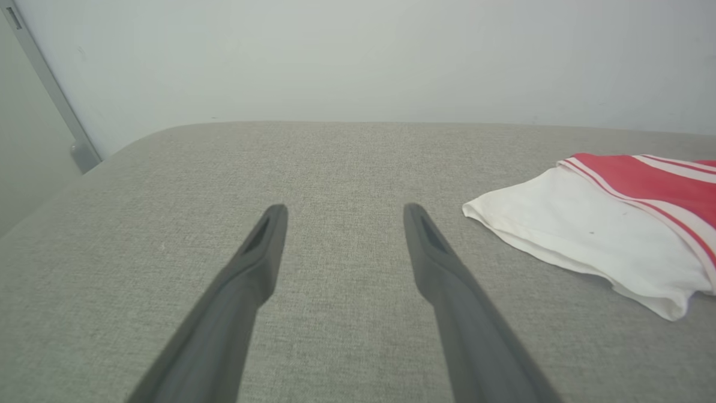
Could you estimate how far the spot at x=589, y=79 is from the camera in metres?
0.495
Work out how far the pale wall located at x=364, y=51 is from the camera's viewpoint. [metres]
0.500
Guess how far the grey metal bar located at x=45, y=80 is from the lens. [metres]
0.560
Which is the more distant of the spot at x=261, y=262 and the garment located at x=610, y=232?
garment located at x=610, y=232
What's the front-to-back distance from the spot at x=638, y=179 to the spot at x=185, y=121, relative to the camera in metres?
0.378
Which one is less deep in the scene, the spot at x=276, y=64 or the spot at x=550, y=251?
spot at x=550, y=251
